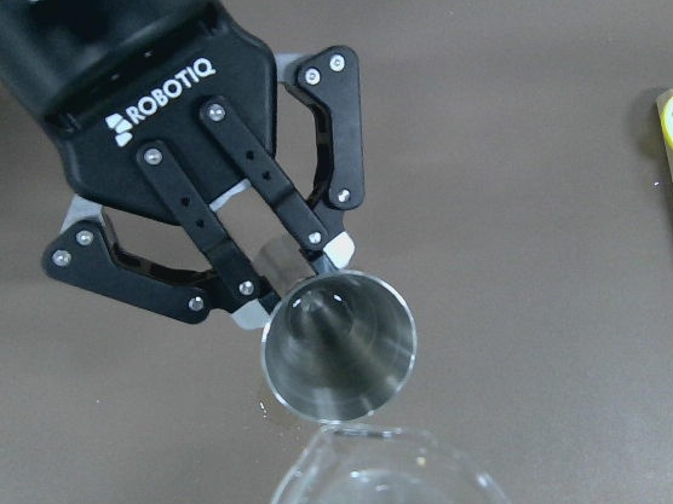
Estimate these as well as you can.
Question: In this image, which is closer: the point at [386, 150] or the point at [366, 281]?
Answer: The point at [366, 281]

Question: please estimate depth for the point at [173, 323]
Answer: 35.6cm

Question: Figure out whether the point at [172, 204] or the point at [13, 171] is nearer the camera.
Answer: The point at [172, 204]

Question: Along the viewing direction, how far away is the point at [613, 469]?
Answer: 37.0cm

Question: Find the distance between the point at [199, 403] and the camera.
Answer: 35.0cm

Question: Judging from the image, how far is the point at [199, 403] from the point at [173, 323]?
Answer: 5.3cm

